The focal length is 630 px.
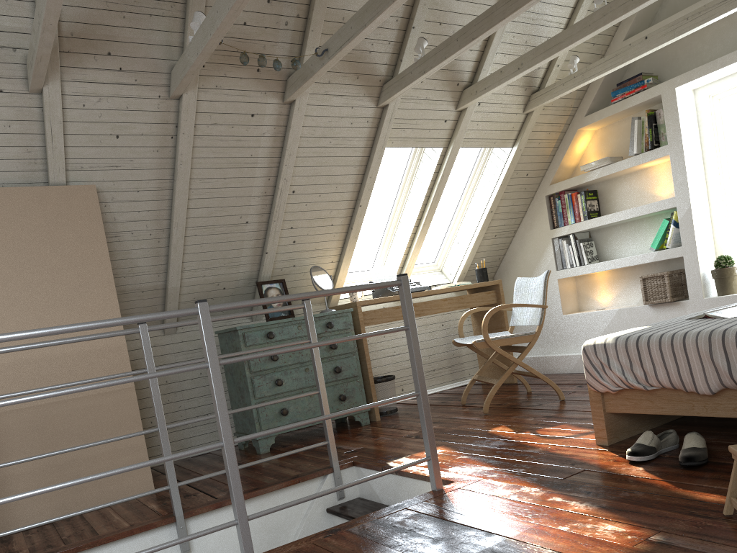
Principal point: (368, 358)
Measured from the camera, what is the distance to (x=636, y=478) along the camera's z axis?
214cm

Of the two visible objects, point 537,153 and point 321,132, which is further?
point 537,153

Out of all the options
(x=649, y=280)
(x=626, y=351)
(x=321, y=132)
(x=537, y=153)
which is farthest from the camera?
(x=537, y=153)

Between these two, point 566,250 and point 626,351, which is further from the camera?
point 566,250

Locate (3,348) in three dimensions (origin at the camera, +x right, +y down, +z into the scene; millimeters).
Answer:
(-1356, -37, 2354)

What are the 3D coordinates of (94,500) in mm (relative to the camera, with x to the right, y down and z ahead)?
(-1306, 677, 3018)

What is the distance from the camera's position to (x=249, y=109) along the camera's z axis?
129 inches

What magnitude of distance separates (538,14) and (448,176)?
108cm

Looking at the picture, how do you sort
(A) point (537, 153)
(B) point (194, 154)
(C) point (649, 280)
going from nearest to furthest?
(B) point (194, 154) → (C) point (649, 280) → (A) point (537, 153)

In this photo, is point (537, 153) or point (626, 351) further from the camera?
point (537, 153)

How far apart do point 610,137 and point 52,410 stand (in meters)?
4.06

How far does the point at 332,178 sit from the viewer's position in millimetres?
3861

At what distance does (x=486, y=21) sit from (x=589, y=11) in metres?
1.53

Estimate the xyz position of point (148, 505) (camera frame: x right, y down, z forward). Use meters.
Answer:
(-1.01, 0.68, 2.92)

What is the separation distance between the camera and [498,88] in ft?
12.1

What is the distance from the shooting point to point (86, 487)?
3.00 meters

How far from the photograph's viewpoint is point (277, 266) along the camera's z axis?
414 centimetres

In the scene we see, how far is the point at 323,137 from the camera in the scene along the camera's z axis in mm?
3621

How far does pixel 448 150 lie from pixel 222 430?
2.89 metres

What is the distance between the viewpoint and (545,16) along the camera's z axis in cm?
381

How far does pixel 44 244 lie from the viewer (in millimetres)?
2945

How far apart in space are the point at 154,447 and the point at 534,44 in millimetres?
3443

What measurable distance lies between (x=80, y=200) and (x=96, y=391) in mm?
917
